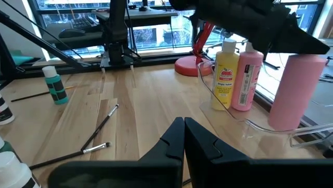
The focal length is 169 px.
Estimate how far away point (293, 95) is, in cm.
27.2
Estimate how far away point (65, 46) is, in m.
0.838
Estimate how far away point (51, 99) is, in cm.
47.9
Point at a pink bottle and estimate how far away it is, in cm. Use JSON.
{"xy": [295, 89], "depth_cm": 26.7}
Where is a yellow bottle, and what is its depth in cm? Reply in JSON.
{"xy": [225, 77], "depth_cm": 37.3}
